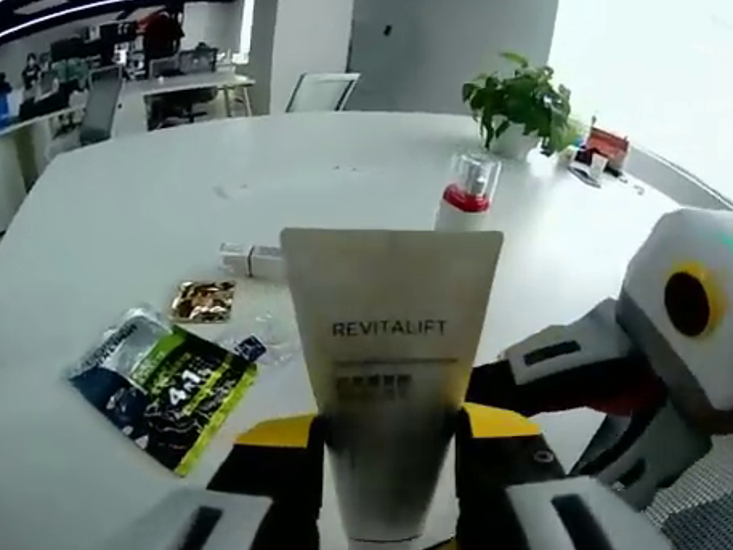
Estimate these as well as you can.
**Give me the depth of the spot at [627, 401]. No need to be exact.**
Around 12 centimeters.

**Say which is nearer to the lens: the spot at [587, 85] or the white counter at pixel [89, 242].**
The white counter at pixel [89, 242].

**What's the camera depth reading for the spot at [148, 323]? No need to be exact.**
Around 28 centimeters.

